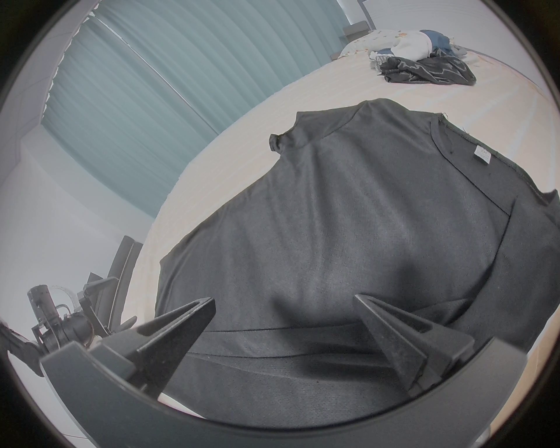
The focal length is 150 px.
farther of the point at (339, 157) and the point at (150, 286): The point at (150, 286)
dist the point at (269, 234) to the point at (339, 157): 0.133m
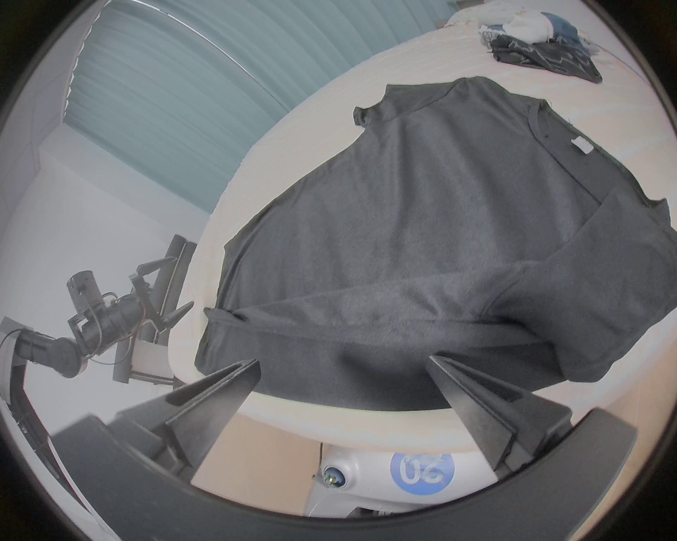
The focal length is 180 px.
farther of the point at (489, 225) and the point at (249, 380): The point at (489, 225)
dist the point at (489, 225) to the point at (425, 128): 0.160m
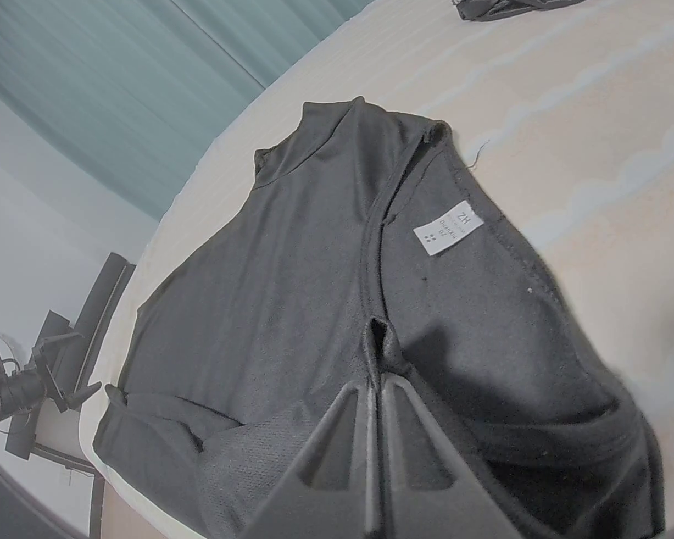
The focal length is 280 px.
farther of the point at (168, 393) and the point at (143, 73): The point at (143, 73)
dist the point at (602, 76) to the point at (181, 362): 0.426m
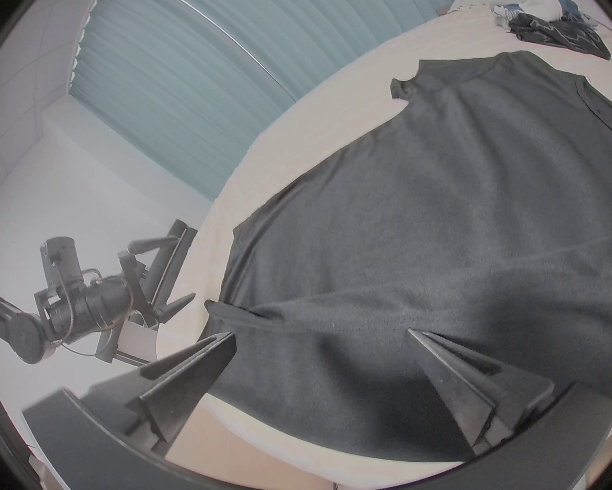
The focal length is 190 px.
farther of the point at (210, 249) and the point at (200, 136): The point at (200, 136)
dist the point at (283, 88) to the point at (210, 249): 1.435m
